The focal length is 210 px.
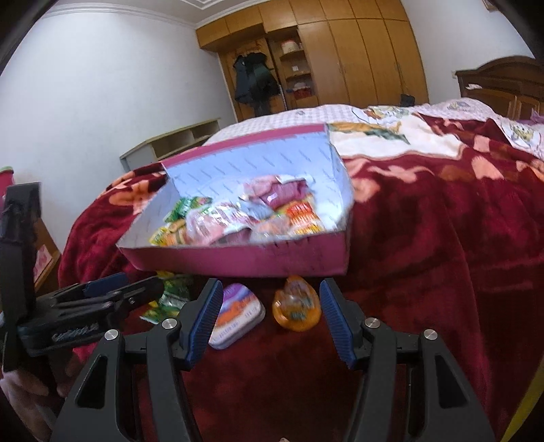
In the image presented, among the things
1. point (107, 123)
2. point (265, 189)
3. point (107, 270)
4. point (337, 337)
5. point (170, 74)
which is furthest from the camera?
point (170, 74)

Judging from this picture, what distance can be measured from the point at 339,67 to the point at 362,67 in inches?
12.61

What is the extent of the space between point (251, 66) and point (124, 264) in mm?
3377

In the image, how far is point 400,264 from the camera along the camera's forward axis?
6.06 inches

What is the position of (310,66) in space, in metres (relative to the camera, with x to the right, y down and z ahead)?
(0.493, -2.112, 2.091)

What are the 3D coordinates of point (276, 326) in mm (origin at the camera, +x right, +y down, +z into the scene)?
(3, 78, 154)

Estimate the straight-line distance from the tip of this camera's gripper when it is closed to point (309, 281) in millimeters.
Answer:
63

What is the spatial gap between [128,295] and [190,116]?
2609 millimetres

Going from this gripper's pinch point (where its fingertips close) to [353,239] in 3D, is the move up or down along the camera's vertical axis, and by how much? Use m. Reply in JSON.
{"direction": "up", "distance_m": 0.025}

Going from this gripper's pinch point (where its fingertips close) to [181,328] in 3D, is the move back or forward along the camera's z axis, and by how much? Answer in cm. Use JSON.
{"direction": "back", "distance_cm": 5.7}

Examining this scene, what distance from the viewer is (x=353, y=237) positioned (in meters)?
0.20

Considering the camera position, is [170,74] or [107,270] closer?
[107,270]

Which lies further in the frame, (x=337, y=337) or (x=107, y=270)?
(x=107, y=270)

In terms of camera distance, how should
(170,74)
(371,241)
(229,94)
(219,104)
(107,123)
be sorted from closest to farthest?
(371,241) < (107,123) < (170,74) < (219,104) < (229,94)

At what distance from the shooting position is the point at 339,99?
2279mm

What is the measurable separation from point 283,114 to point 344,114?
1.166 ft

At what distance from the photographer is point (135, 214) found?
1.274ft

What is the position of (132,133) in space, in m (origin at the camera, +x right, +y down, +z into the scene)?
(-1.230, -0.837, 1.395)

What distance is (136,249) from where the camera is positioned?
0.20 metres

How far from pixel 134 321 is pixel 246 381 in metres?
0.16

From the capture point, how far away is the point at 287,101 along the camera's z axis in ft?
9.34

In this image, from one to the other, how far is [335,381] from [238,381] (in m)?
0.07

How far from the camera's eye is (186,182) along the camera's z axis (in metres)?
0.33

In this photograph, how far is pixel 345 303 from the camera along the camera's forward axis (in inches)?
3.46

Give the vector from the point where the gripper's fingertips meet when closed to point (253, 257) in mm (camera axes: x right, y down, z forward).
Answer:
(-17, -13, 40)

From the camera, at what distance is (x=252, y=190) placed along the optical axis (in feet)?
0.78
